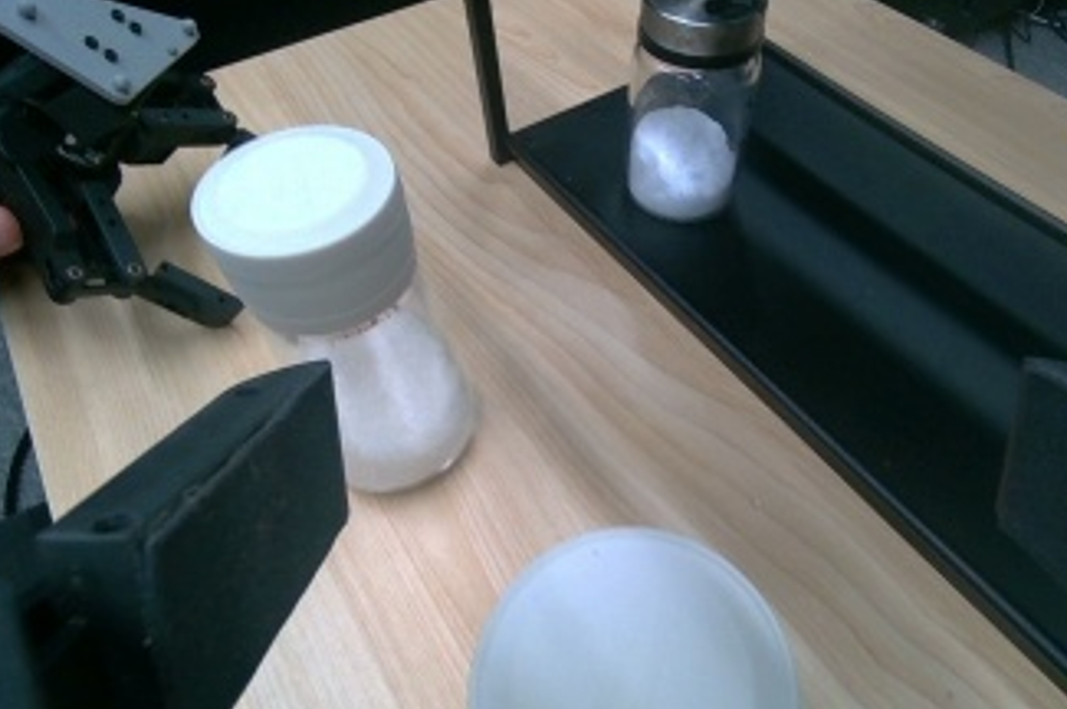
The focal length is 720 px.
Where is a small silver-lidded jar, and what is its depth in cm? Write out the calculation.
Pixel: (694, 90)
Edge pixels: (634, 72), (758, 88)
Size in the image = √((758 - 634)² + (88 - 72)²) = 125 px
Real size ≈ 5.4 cm
Depth = focal length · real size / size in the image = 720 · 5.4 / 125 = 31.1 cm
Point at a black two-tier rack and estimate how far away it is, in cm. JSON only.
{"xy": [920, 320], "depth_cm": 31.9}
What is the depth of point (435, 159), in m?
0.409
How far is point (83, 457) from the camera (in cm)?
28.7
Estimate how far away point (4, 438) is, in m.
1.022
